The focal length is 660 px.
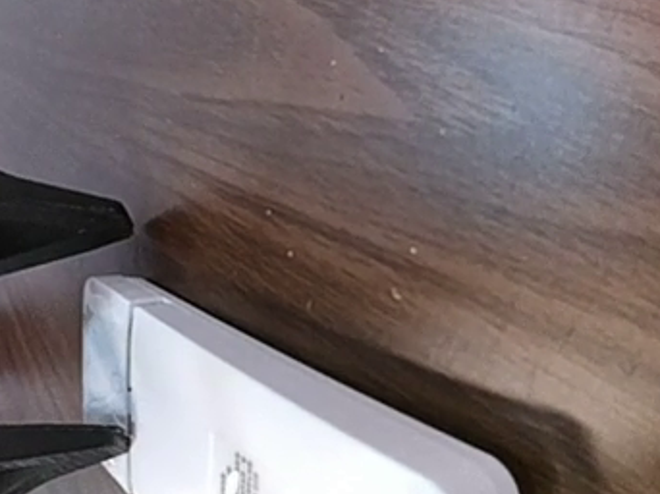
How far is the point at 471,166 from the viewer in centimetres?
10.0

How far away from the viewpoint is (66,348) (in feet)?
0.786

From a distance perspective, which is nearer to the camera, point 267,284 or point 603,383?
point 603,383

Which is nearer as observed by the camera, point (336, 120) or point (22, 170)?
point (336, 120)

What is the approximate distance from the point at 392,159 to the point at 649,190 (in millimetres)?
47

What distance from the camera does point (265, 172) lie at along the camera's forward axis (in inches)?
5.53

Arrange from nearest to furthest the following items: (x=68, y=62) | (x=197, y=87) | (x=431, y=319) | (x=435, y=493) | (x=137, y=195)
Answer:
(x=435, y=493)
(x=431, y=319)
(x=197, y=87)
(x=137, y=195)
(x=68, y=62)

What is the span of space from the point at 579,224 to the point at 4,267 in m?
0.181

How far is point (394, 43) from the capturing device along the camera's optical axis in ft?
0.371

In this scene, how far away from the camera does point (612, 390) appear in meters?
0.082

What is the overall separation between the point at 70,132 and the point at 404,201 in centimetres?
17.5

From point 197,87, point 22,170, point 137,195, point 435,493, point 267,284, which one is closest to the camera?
point 435,493

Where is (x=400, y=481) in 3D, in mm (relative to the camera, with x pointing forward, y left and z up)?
(83, -9, -31)

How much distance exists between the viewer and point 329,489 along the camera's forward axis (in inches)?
3.69

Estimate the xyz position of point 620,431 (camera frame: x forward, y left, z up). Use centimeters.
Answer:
(8.0, -3.9, -2.5)

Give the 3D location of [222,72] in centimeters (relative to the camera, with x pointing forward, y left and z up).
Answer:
(15.5, 2.7, 4.2)

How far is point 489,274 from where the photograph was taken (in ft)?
0.320

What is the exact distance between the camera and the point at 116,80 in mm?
205

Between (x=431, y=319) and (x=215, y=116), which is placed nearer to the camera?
(x=431, y=319)

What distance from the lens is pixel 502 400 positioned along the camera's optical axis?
0.095 m
